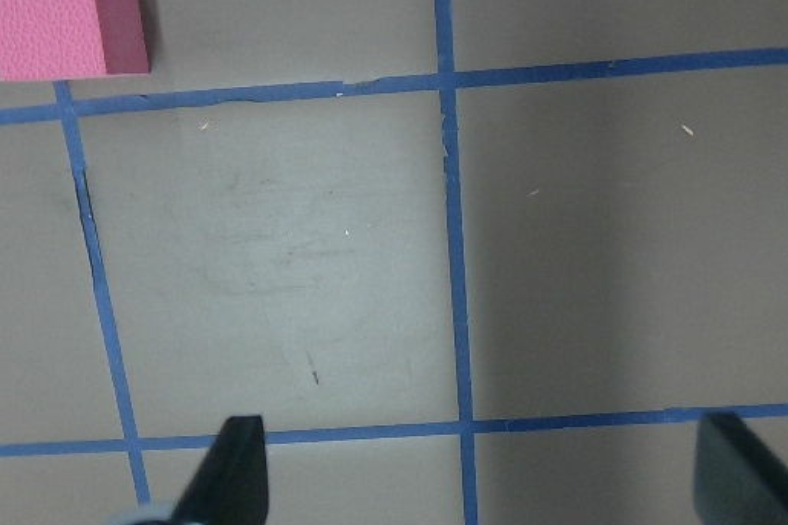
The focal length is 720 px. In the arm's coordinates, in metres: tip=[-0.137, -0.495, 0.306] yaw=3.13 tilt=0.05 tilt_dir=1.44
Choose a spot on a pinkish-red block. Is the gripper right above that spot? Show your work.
Pinkish-red block: pixel (65, 19)
Where the gripper would land: (460, 189)
Offset right in the picture ≈ -0.205 m
Offset up in the picture ≈ 0.104 m
Picture right, in the arm's axes = (cos(yaw), sin(yaw)) = (cos(3.13), sin(3.13)) = (-1.000, 0.012)
Picture up, in the arm's axes = (-sin(yaw), cos(yaw)) = (-0.012, -1.000)
Move = offset right × picture right + offset up × picture up = -0.205 × (-1.000, 0.012) + 0.104 × (-0.012, -1.000) = (0.204, -0.106) m
New position = tip + move = (-0.137, -0.495) + (0.204, -0.106) = (0.067, -0.601) m
Length of the move = √(0.204² + (-0.106)²) = 0.230 m
Lined up (within 0.02 m)? 0.230 ≥ 0.02, so no
